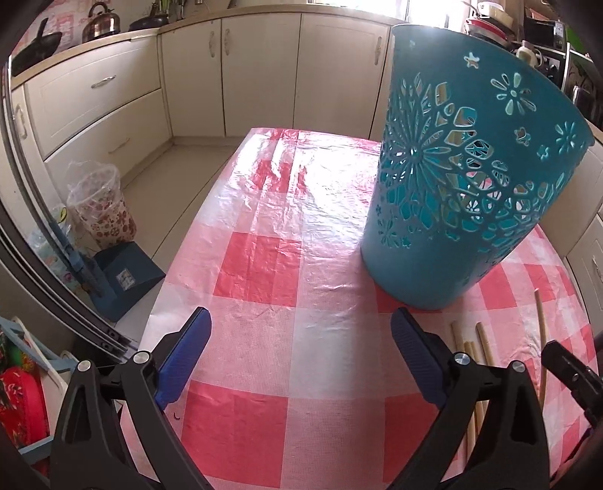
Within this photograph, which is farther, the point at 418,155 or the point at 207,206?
the point at 207,206

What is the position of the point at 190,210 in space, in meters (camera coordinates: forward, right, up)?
(0.830, -0.429, 0.133)

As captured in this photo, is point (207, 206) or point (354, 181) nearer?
point (207, 206)

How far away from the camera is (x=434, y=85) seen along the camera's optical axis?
63 mm

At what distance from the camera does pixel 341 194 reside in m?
0.22

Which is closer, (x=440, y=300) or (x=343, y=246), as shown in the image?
(x=440, y=300)

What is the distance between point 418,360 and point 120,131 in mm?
1231

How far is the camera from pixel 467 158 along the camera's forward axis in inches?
2.67

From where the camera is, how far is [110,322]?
0.47 metres

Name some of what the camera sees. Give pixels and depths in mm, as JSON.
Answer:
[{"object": "blue dustpan", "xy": [124, 275], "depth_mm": 590}, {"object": "lined bin", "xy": [102, 207], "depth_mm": 519}]

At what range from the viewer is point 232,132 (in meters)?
1.09

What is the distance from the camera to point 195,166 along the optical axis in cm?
102.5

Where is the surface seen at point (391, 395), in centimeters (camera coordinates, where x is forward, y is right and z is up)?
(10.6, 5.3, -8.8)

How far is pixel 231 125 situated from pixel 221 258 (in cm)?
114.1

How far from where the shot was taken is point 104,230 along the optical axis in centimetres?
56.7

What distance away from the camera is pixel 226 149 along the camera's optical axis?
114.5 centimetres

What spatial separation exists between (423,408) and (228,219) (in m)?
0.20
